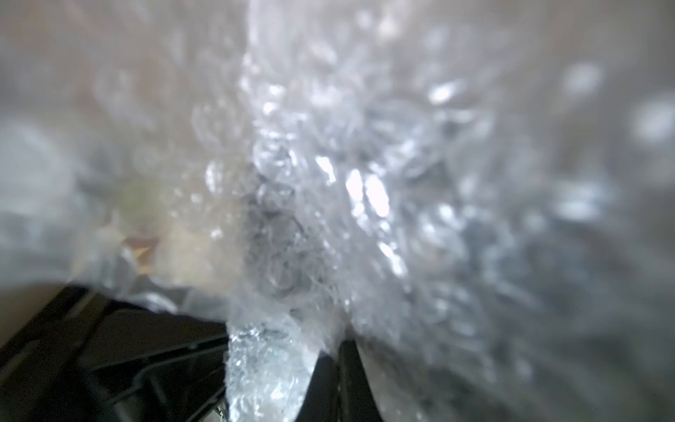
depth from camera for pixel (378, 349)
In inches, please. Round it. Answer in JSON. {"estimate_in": 4}
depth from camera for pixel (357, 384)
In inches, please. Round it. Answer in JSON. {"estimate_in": 3}
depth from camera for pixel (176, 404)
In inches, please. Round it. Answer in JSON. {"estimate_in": 4}
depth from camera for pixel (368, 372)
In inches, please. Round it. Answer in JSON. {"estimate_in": 4}
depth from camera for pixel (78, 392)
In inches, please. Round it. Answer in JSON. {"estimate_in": 3}
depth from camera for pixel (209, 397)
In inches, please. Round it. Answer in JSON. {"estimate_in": 4}
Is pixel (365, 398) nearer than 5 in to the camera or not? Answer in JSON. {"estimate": true}
